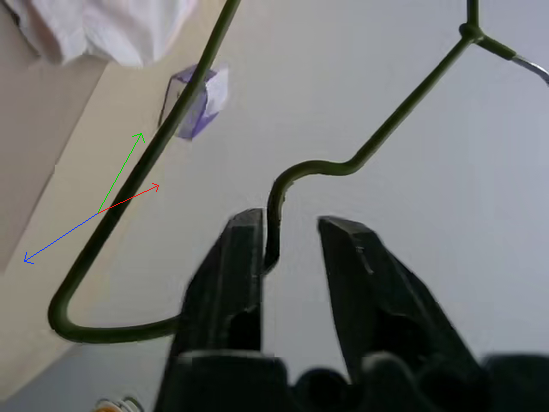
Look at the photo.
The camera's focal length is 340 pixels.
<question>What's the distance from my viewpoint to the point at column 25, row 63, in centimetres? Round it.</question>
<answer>24</answer>
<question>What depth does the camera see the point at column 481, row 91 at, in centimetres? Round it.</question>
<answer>68</answer>
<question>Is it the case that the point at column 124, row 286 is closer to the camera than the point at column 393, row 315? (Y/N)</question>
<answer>N</answer>
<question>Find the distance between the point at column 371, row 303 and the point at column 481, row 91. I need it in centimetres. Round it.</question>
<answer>78</answer>
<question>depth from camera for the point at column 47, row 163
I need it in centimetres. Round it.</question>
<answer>32</answer>
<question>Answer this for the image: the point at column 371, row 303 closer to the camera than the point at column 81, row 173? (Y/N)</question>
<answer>Y</answer>
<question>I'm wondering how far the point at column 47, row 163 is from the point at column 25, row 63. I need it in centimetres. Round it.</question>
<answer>11</answer>
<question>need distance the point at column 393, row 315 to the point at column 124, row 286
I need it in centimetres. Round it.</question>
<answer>70</answer>
